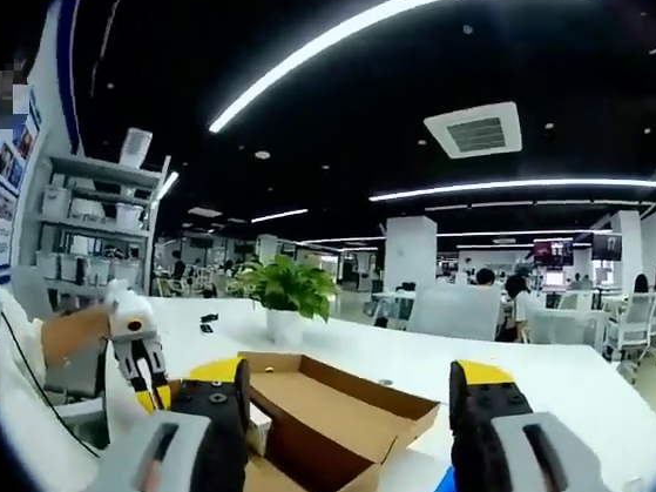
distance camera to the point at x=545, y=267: 2.3 m
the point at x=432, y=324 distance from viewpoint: 1.1 m
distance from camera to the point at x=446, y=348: 0.8 m
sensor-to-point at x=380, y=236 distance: 5.3 m
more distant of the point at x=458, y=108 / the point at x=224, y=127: the point at x=224, y=127
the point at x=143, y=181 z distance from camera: 2.0 m
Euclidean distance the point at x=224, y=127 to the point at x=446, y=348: 3.1 m
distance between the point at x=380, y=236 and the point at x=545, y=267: 3.4 m
